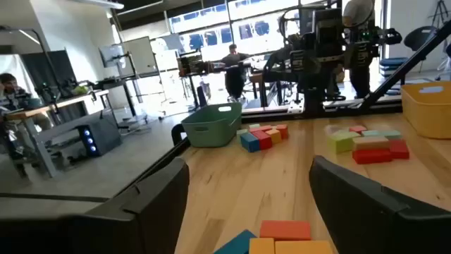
<question>If you convert top-origin pixel y to y-up coordinates using y' = height - y, which has the larger y', the small orange block at x=284, y=230 or the red block at x=365, y=156?</question>
<answer>The red block.</answer>
<question>Rebuilding this photo as paper cutout layers, should the red block at x=365, y=156 be placed behind the small orange block at x=284, y=230?</question>
<answer>Yes.</answer>
<question>From which side of the photo should a sideways-moving cover start so that the red block at x=365, y=156 stays visible longer than the small orange block at x=284, y=230, right or left?</question>
<answer>Left.</answer>
<question>With view-space z negative in front of the camera, would the red block at x=365, y=156 or the small orange block at x=284, y=230 have a z of smaller magnitude? Answer the small orange block at x=284, y=230 or the red block at x=365, y=156.</question>
<answer>The small orange block.</answer>
<question>To push the red block at x=365, y=156 off the farther of the photo's left and right edges, which side of it do I poke, left or right?</question>
<answer>Right.</answer>
<question>Would shifting the gripper slightly leftward, as seen by the camera, bring it nearer to the small orange block at x=284, y=230?</question>
<answer>No.</answer>
